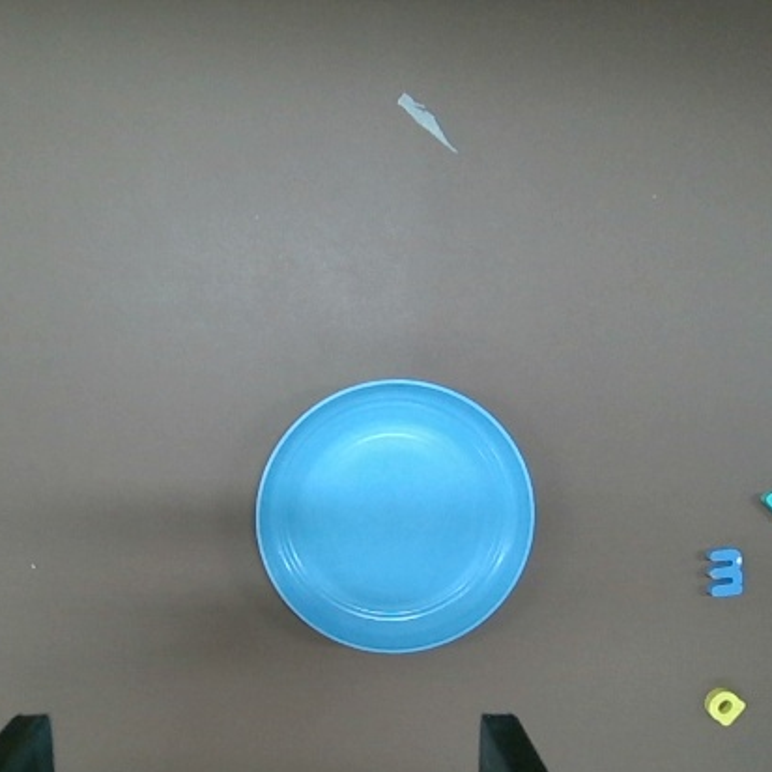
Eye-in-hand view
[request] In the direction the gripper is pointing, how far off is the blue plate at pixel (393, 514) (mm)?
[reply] 369 millimeters
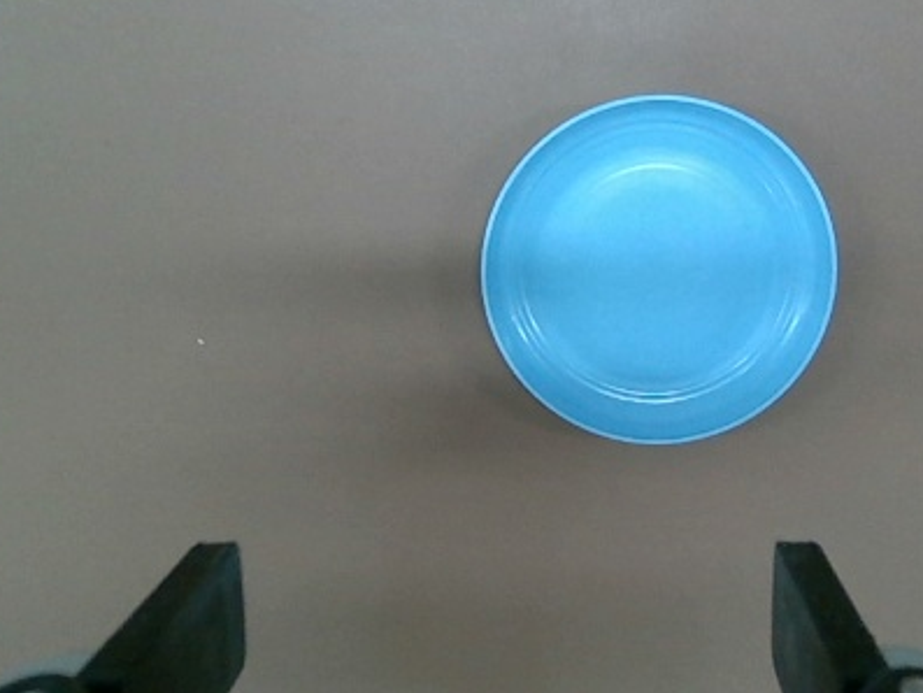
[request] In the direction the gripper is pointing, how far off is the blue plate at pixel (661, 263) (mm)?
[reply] 357 millimeters
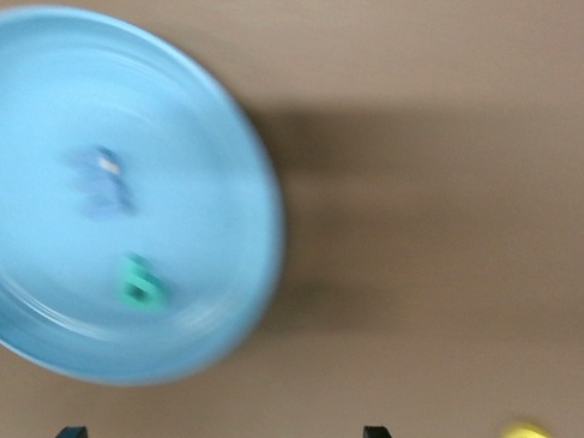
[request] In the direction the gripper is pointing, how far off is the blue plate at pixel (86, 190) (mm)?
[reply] 96 millimeters
